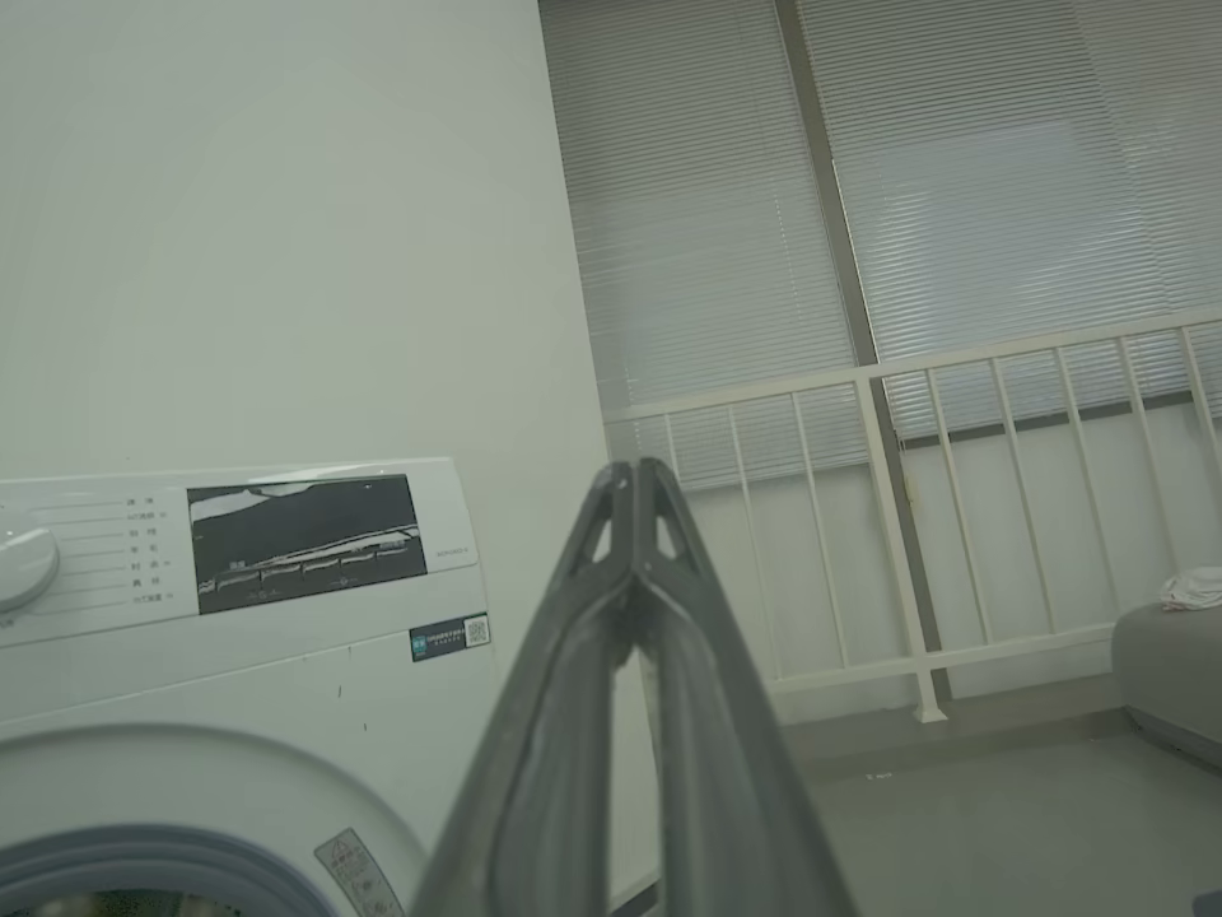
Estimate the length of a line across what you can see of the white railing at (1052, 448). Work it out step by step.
Real size ~ 79.7 cm
Edge pixels: (1034, 337), (1085, 642)
Apparent size = sqrt((1085 - 1034)**2 + (642 - 337)**2) = 309 px
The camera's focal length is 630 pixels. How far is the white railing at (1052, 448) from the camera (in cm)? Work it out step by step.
Distance from the camera = focal length * real size / apparent size = 630 * 79.7 / 309 = 162.5 cm
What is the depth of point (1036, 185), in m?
1.647
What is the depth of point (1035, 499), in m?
1.600
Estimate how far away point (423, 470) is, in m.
0.507
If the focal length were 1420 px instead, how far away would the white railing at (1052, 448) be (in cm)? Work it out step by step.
Distance from the camera = focal length * real size / apparent size = 1420 * 79.7 / 309 = 366.3 cm
